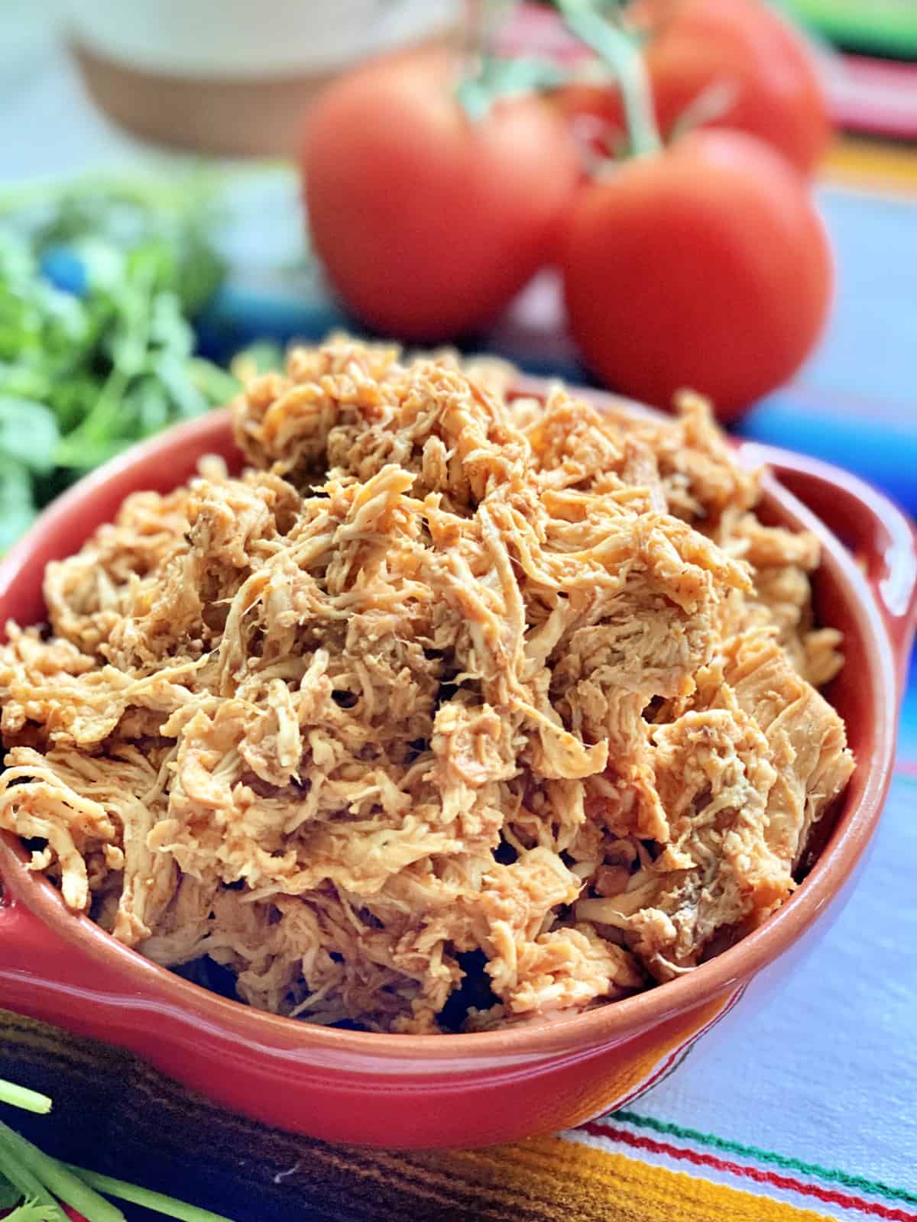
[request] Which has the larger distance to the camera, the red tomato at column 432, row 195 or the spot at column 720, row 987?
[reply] The red tomato at column 432, row 195.
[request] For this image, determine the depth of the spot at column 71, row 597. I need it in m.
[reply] Approximately 0.351 metres.
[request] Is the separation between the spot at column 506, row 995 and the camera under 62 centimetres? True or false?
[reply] True.
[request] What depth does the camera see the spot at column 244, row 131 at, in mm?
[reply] Approximately 603 millimetres.
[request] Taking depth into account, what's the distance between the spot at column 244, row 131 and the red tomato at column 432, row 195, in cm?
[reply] Approximately 14.1 centimetres.
